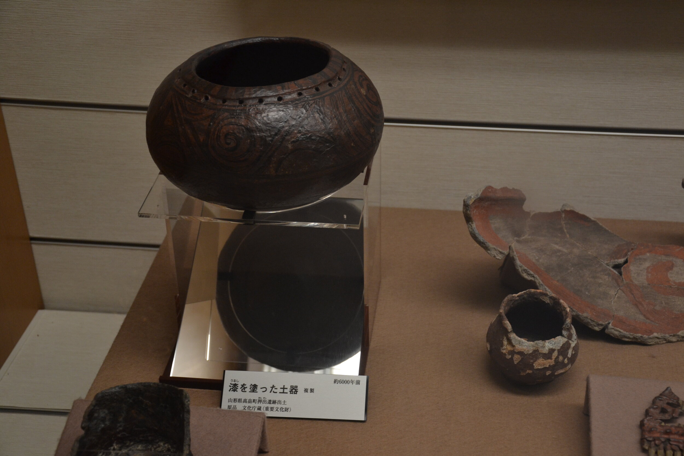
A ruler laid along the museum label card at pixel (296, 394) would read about 11.7 centimeters.
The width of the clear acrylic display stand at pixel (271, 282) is 18.2 centimeters.
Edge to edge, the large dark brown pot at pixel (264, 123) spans 17.3 centimeters.
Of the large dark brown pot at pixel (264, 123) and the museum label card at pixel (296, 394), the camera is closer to the large dark brown pot.
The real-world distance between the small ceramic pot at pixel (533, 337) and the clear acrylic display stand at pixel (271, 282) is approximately 23.5 centimeters.
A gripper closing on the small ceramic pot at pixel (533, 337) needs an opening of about 7.6 centimeters.
